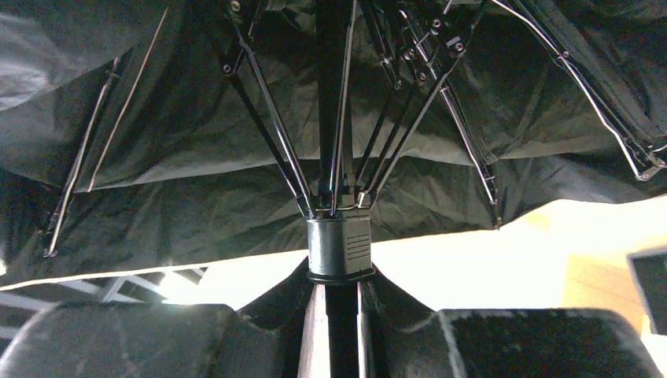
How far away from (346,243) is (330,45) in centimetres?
5.9

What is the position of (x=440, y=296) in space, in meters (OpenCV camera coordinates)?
(0.251, 0.257, 0.854)

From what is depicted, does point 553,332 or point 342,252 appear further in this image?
point 342,252

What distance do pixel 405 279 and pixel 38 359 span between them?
90.4 centimetres

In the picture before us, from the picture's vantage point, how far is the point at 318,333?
102 mm

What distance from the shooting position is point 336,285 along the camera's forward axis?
0.333 ft

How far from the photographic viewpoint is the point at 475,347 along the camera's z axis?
31mm

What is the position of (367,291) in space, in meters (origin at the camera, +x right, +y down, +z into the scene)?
(0.008, 0.027, 0.095)

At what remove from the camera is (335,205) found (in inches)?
4.02

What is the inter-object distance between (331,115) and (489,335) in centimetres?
8.2

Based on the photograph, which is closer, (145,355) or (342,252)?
(145,355)

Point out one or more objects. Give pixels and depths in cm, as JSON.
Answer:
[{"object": "shaft", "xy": [340, 316], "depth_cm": 10.2}, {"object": "black runner", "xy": [340, 245], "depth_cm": 10.2}]

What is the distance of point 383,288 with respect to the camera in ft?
0.307

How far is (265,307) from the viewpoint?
0.080 m

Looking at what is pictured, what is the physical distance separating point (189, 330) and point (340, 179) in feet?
0.242

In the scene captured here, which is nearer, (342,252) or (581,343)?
(581,343)

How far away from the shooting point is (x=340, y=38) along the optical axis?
0.332ft

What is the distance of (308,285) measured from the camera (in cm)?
9.9
